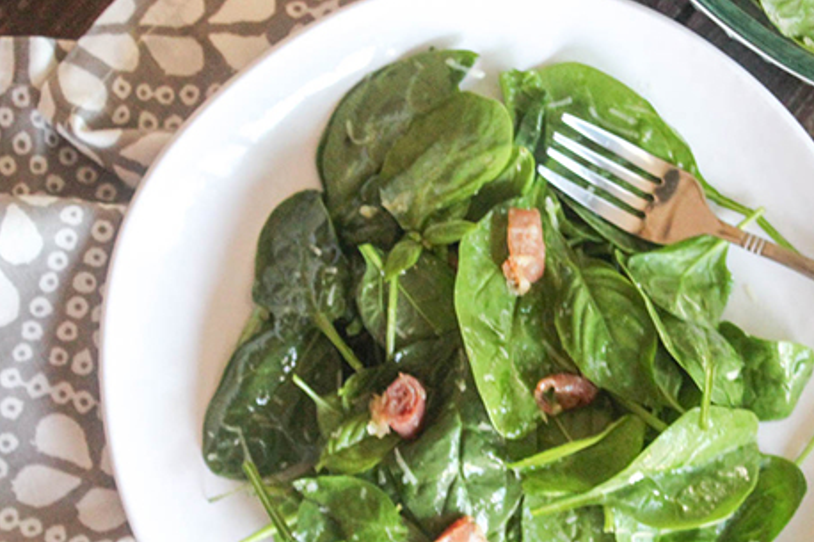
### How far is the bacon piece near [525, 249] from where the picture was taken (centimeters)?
about 48.5 cm

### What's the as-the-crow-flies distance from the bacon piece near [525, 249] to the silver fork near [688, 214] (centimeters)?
about 6.1 cm

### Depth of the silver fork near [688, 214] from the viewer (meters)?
about 0.508 m

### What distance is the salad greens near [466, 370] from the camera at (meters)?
about 0.498 m

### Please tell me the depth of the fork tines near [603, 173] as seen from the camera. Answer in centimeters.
about 50.6 cm

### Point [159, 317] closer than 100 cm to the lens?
yes

